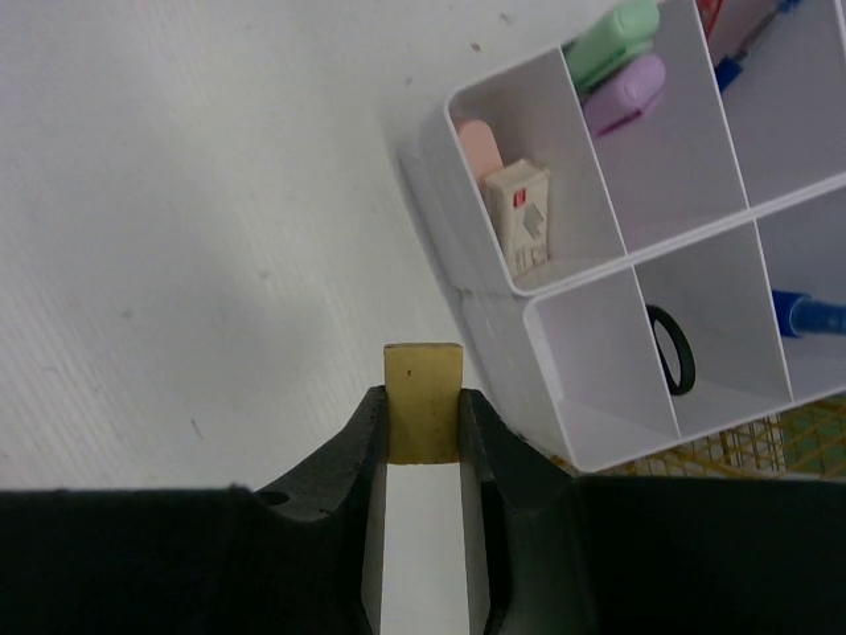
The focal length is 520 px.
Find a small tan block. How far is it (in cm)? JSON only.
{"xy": [424, 376], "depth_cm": 13.5}
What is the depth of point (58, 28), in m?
0.221
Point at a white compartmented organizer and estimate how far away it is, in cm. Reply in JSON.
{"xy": [709, 204], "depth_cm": 23.5}
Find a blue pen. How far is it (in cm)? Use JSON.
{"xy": [727, 72], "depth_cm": 23.2}
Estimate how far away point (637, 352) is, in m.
0.250
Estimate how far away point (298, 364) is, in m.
0.269
